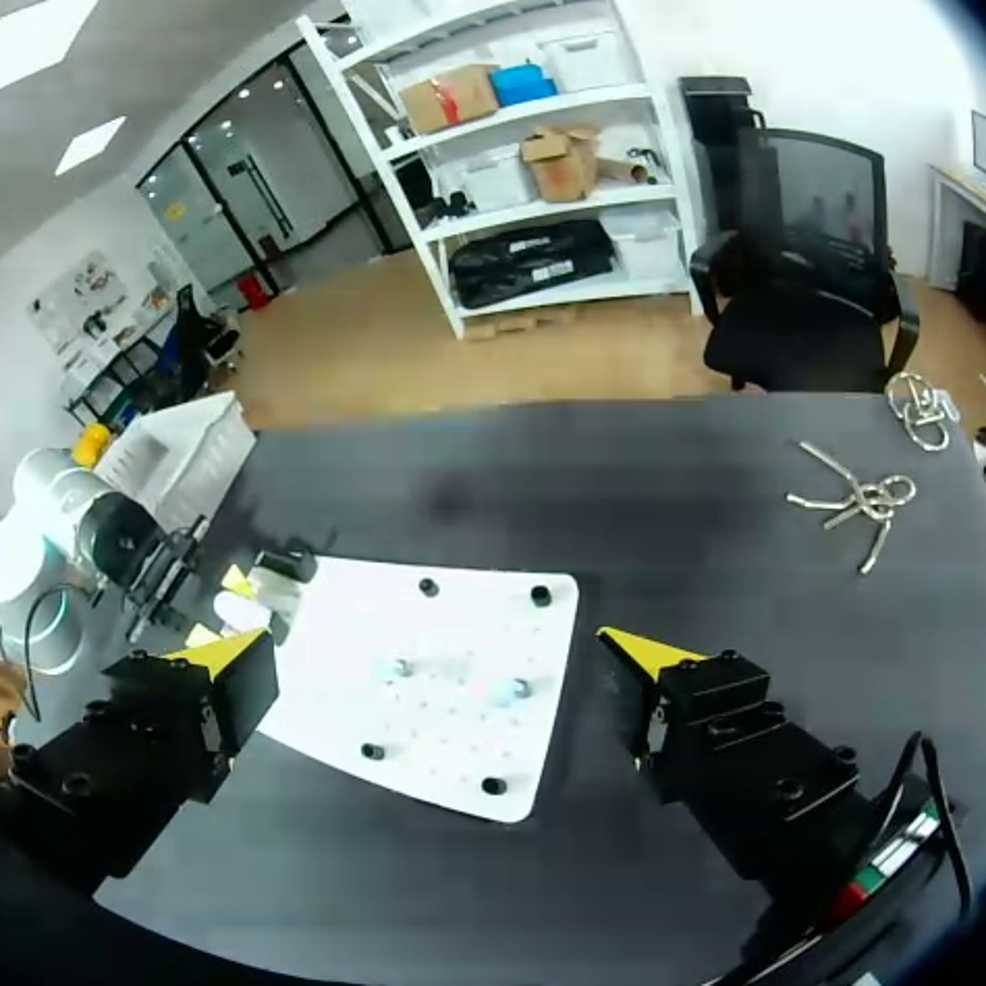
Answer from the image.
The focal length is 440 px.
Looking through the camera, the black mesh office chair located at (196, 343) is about 258 cm away.
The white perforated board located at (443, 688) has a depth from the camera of 25 cm.
